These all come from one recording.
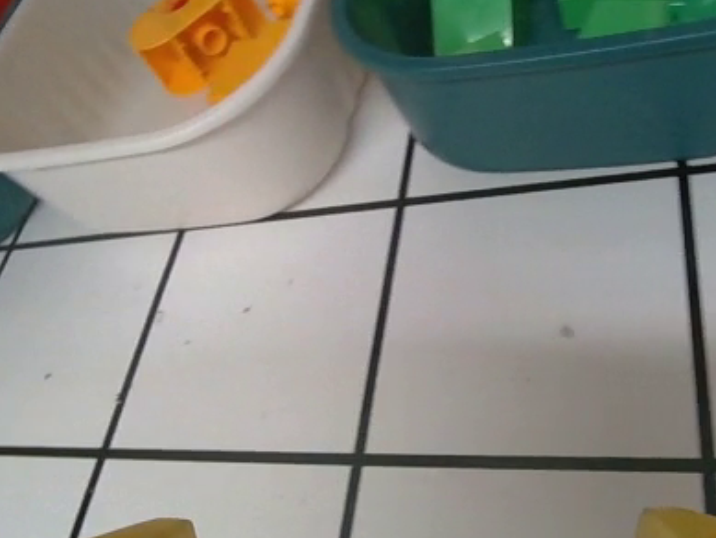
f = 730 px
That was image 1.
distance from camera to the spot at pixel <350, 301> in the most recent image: 25.8 cm
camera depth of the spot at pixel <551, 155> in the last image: 24.0 cm
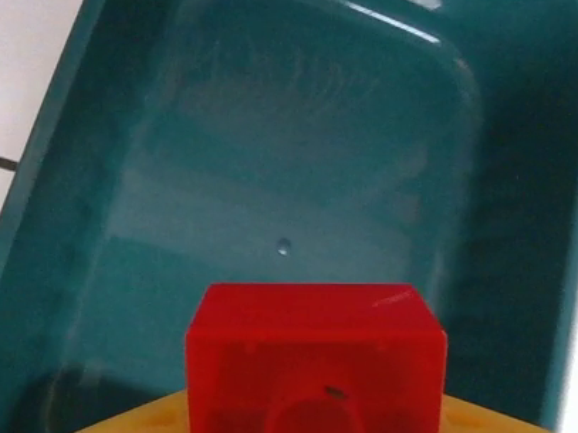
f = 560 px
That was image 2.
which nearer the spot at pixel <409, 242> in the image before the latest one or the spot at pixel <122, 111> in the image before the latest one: the spot at pixel <409, 242> in the image before the latest one
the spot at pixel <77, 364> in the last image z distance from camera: 19.6 cm
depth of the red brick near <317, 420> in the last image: 5.2 cm
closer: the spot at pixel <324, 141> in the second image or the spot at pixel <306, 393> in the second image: the spot at pixel <306, 393> in the second image
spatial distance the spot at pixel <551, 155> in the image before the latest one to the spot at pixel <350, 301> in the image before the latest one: 8.5 cm
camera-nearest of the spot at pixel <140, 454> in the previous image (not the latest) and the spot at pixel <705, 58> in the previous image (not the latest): the spot at pixel <705, 58> in the previous image (not the latest)
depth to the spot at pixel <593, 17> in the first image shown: 26.8 cm
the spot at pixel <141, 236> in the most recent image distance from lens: 20.8 cm
